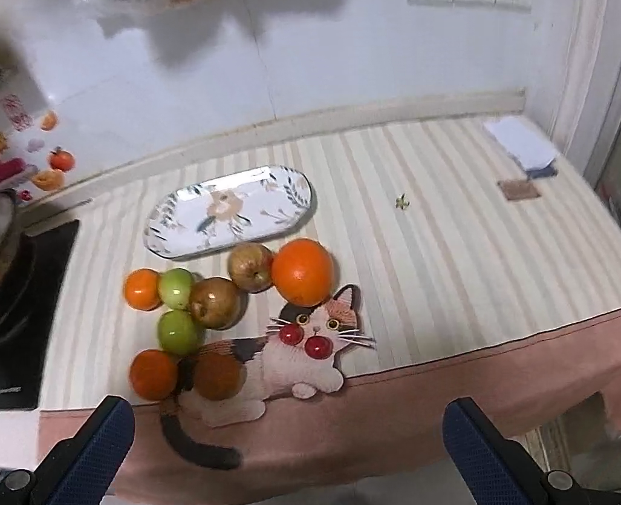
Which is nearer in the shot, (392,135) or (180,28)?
(180,28)

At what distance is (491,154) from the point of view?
0.629 metres

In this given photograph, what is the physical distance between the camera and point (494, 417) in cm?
37.1

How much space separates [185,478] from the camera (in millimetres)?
368

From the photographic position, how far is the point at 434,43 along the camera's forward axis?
0.591 m

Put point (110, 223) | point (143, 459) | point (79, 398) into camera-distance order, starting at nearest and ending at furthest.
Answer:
point (143, 459) < point (79, 398) < point (110, 223)

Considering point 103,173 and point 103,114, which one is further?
point 103,173

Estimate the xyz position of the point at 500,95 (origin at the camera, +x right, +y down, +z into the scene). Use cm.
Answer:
(41.0, -34.7, 68.1)

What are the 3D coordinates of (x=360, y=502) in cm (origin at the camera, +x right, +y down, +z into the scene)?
(16.3, 73.8, 92.5)

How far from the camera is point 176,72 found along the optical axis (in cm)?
57.0

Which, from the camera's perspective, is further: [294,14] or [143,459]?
[294,14]

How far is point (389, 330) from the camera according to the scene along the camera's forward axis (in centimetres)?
44.4

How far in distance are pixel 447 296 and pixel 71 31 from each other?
715mm

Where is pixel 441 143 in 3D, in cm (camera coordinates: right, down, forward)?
(24.8, -21.1, 65.9)

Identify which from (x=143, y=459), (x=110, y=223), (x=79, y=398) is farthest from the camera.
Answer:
(x=110, y=223)

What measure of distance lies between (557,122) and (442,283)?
512mm

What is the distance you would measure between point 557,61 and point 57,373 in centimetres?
108.9

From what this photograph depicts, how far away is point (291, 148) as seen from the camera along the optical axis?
696 millimetres

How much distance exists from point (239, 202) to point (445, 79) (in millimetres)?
472

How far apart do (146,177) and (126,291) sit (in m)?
0.319

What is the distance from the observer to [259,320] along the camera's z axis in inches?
18.67

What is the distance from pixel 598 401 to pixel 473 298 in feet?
2.600

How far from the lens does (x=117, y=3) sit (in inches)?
14.03
